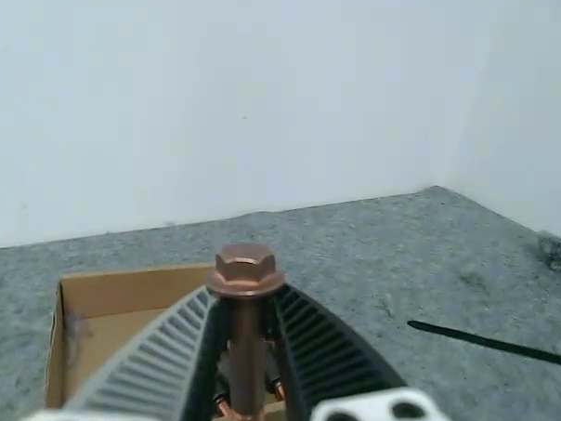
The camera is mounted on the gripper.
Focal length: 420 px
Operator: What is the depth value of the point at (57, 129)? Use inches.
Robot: 19.7 inches.
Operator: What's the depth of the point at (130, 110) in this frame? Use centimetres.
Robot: 52.7 centimetres.
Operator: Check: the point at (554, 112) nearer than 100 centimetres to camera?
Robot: Yep.
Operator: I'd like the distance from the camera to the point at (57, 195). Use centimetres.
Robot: 53.7 centimetres.
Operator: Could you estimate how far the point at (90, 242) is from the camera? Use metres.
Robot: 0.564 metres.
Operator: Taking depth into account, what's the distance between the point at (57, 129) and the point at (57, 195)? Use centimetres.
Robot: 8.7 centimetres.
